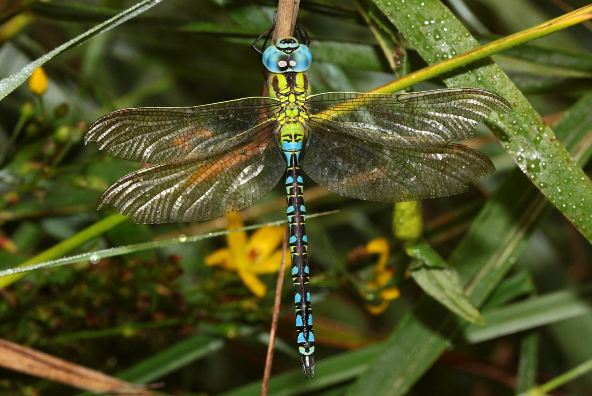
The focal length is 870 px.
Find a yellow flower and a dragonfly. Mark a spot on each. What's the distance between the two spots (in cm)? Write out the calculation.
Yellow flower: at (250, 253), depth ≈ 20.2 cm
Dragonfly: at (295, 145), depth ≈ 18.2 cm
Offset in the image plane ≈ 2.6 cm
Depth offset = 20.2 − 18.2 = 2.0 cm
Straight-line distance = √(offset in the image plane² + depth offset²) = √(2.6² + 2.0²) = 3.3 cm
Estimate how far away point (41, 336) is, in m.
0.190
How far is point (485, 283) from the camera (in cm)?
18.6
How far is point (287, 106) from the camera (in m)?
0.180
